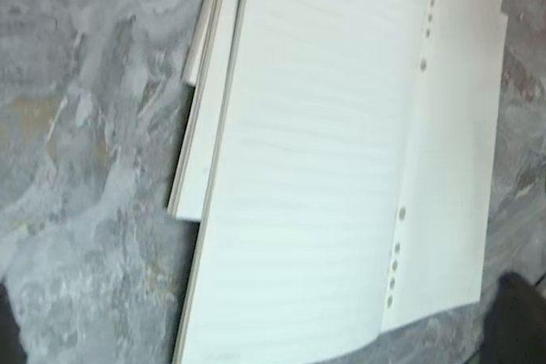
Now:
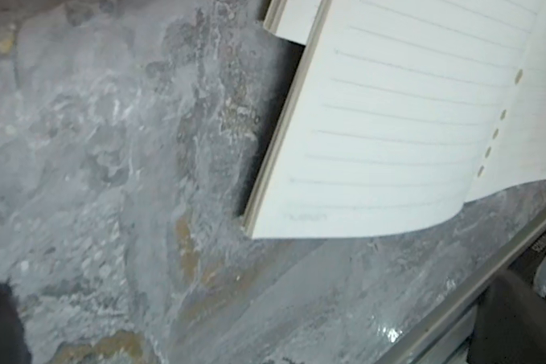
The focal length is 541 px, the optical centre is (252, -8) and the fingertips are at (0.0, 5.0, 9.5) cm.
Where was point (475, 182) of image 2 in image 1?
[386, 310]
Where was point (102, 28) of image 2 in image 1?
[52, 234]
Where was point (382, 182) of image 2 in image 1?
[289, 318]
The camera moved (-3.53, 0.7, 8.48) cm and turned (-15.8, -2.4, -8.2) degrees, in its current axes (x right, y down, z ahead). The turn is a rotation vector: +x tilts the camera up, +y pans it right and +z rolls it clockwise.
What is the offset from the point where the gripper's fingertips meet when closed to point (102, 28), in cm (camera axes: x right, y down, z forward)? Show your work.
Match in image 1: (52, 234)
Lens distortion: small
Without the rotation = (52, 234) rotated by (15.8, 2.4, 8.2) degrees = (71, 43)
Shift in x = 71 - 102 = -31 px
Pixels from centre = 71 - 252 = -181 px
Depth = (focal length * move right - pixels from centre * move ahead) / shift = (541 * (-3.53) - (-181) * 8.48) / (-31) = (-1909.73 - (-1534.88)) / (-31) = -374.85 / (-31) = 12.1 cm
Right of the camera = (x - centre x) * depth / focal length = (102 - 252) * 12.1 / 541 = -3.4 cm
Down from the camera = (y - centre y) * depth / focal length = (28 - (-8)) * 12.1 / 541 = 0.8 cm
Offset = (right, down, depth) - fingertips = (-3.4, 0.8, 12.1) - (0.0, 5.0, 9.5) = (-3.4, -4.2, 2.6) cm
Is that point where the fingertips would close? no
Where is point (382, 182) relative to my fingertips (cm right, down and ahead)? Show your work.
Match in image 1: (289, 318)
Lens distortion: small
Without the rotation = (289, 318) rotated by (15.8, 2.4, 8.2) degrees = (275, 144)
Shift in x = 275 - 382 = -107 px
Pixels from centre = 275 - 252 = 23 px
Depth = (focal length * move right - pixels from centre * move ahead) / shift = (541 * (-3.53) - 23 * 8.48) / (-107) = (-1909.73 - 195.04) / (-107) = -2104.77 / (-107) = 19.7 cm
Right of the camera: about 4.7 cm
Down from the camera: about 6.4 cm
Offset = (right, down, depth) - fingertips = (4.7, 6.4, 19.7) - (0.0, 5.0, 9.5) = (4.7, 1.4, 10.2) cm
Is that point where the fingertips would close? no
